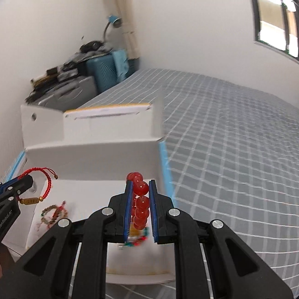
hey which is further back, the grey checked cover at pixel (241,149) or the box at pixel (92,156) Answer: It's the grey checked cover.
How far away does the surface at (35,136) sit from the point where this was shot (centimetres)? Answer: I'd say 29.4 cm.
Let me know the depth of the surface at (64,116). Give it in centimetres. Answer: Approximately 46.4 cm.
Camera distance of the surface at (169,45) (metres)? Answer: The surface at (169,45) sits about 0.911 m away.
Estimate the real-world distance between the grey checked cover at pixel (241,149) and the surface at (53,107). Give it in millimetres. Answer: About 900 mm, straight-line.
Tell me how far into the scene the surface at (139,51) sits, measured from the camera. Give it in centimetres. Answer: 104.3 cm or so.
